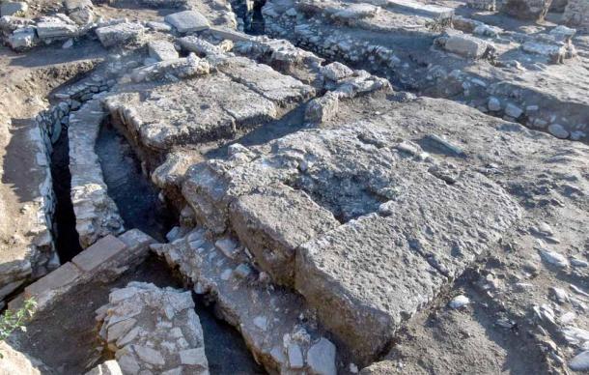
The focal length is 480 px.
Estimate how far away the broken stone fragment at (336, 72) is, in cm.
536.7
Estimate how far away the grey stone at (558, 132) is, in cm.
513.7
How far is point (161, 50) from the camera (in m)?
5.859
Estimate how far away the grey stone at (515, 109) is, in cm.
541.8
